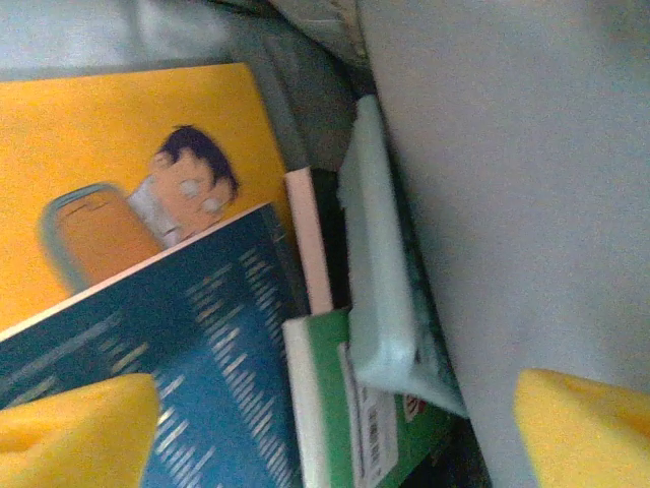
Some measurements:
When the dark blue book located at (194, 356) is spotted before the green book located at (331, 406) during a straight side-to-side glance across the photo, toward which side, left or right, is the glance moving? right
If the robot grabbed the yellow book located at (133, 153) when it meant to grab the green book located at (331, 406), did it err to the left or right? left
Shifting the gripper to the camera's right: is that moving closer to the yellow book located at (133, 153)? no
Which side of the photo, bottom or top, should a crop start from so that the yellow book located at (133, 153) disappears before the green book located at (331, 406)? top
